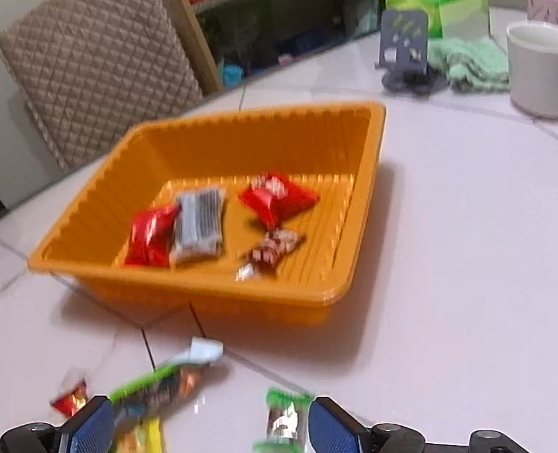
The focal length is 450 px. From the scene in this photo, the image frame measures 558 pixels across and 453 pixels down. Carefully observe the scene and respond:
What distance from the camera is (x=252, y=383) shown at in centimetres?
29.6

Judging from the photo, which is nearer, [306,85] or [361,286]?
[361,286]

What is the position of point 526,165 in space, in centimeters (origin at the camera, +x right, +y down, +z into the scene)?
(23.5, -6.5, 38.7)

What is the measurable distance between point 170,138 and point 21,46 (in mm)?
794

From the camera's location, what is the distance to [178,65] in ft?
3.722

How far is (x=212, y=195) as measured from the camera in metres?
0.426

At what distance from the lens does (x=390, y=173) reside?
1.387 ft

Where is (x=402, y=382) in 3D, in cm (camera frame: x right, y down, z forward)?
(8.1, 9.6, 27.1)

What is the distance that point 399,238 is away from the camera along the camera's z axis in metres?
0.362

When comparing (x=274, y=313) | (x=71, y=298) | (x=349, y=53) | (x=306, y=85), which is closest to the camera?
(x=274, y=313)

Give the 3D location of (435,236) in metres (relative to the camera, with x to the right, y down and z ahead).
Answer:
(0.126, 0.005, 0.354)

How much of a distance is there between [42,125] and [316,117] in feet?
3.058

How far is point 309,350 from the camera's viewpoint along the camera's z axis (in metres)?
0.306

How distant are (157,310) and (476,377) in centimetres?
25.4

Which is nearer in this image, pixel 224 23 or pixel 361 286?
pixel 361 286

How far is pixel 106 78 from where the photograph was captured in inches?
42.58

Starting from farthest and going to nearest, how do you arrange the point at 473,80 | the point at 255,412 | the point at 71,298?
the point at 473,80, the point at 71,298, the point at 255,412

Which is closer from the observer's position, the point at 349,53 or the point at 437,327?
the point at 437,327

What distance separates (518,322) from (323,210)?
19.1cm

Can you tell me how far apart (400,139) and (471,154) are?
77 mm

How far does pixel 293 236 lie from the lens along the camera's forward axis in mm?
373

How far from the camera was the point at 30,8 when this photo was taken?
1079 millimetres

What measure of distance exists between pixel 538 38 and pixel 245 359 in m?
0.458
